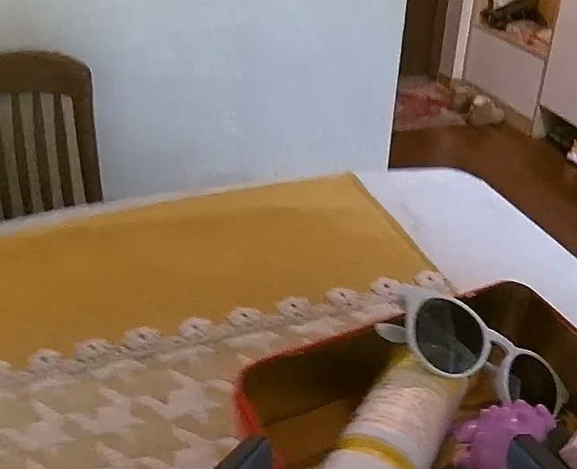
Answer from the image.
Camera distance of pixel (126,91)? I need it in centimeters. ~109.8 centimeters
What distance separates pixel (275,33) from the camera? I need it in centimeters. ~113.5 centimeters
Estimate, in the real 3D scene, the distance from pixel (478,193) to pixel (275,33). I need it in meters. ~0.738 meters
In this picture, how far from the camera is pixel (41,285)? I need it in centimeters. ~41.2 centimeters
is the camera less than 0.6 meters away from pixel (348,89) no
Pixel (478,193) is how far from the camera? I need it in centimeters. ~53.4 centimeters
